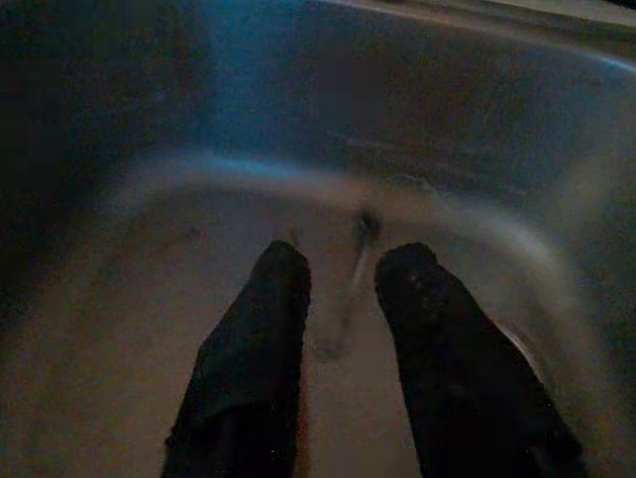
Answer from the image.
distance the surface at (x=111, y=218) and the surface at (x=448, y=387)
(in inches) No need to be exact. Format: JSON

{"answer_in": 12}

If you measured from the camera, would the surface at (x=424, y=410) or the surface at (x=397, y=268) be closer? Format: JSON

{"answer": "surface at (x=424, y=410)"}

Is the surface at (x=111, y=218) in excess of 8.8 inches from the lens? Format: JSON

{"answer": true}

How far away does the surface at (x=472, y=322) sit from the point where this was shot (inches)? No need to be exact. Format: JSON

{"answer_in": 3}

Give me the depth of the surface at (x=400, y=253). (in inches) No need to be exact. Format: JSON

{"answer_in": 4}

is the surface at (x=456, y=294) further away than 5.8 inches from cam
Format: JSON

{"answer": false}

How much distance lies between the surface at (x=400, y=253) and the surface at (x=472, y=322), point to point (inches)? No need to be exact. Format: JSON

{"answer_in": 1}

